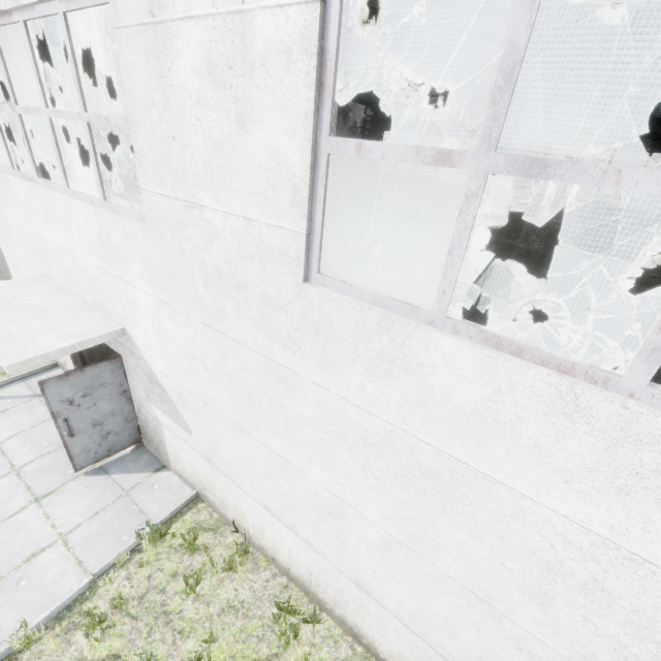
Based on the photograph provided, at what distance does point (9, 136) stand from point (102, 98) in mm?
2381

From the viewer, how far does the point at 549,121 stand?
13.6 meters

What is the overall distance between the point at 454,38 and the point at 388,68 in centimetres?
360

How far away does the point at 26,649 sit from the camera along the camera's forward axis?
409 centimetres

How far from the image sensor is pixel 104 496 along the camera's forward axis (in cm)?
602

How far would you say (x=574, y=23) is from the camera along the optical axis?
7219mm

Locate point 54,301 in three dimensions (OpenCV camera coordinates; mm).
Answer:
(-4937, -526, 5906)

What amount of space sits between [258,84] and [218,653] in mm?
6417

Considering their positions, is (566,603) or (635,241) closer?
(566,603)

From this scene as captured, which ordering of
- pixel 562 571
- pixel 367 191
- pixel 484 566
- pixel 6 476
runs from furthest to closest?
pixel 367 191 → pixel 6 476 → pixel 484 566 → pixel 562 571

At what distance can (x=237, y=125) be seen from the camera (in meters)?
2.64

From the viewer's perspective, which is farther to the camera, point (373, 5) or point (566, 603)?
point (373, 5)

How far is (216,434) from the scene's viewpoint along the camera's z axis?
4.84 meters

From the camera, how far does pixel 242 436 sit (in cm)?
441

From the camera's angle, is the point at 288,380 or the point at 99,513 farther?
the point at 99,513

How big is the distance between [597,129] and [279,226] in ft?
54.0

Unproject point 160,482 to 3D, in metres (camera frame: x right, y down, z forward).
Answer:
(-3.27, 2.93, 6.35)

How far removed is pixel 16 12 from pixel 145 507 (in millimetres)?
7326

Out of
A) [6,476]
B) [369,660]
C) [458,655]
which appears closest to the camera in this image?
[458,655]

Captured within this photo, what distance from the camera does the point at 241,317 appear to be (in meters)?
3.50

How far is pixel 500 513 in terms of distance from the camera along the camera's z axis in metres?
2.50

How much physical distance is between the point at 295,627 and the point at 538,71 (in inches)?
570

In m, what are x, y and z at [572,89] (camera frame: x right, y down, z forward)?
(7.91, -7.87, 10.79)
